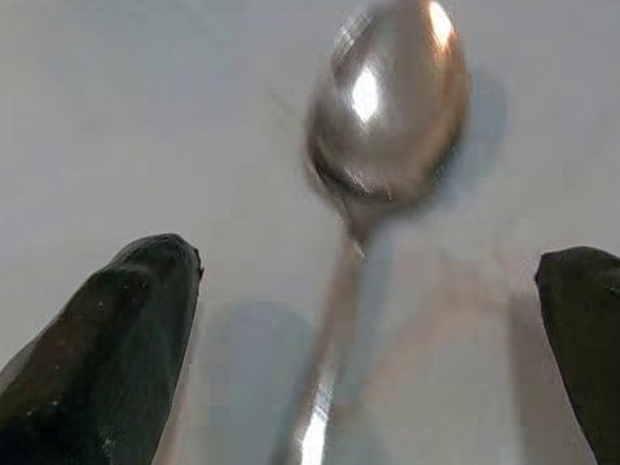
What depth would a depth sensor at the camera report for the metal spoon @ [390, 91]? Approximately 12.2 cm.
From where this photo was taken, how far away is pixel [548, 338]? Approximately 10.6 cm.
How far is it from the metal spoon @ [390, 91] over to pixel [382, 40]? Approximately 1.4 cm.
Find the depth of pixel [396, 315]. Approximately 10.9 cm.
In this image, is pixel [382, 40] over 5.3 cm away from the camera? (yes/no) Yes.
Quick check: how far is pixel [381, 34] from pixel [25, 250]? Approximately 9.9 cm.
